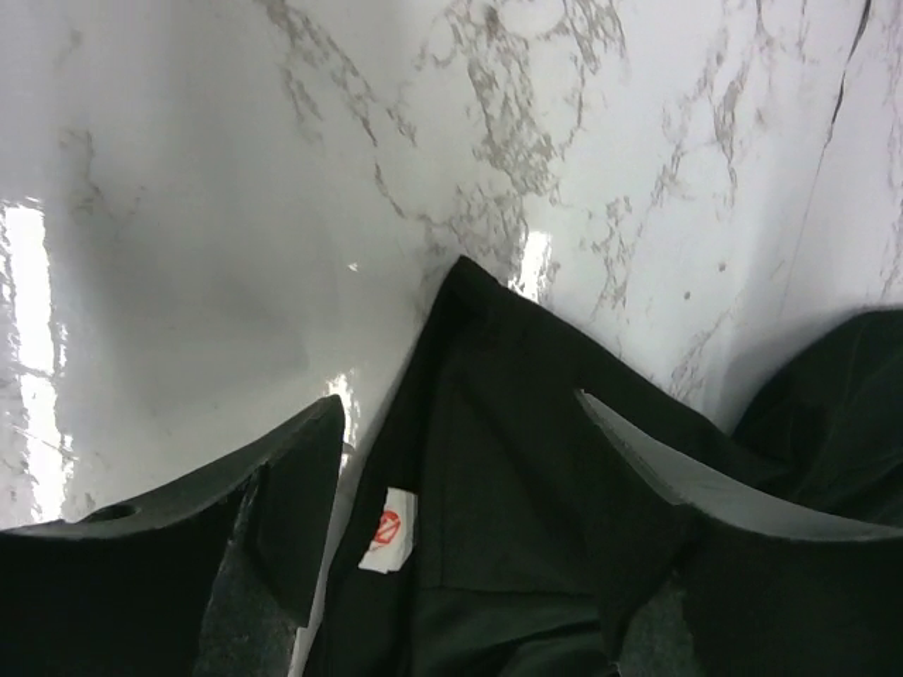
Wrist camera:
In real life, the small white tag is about 1 inch long.
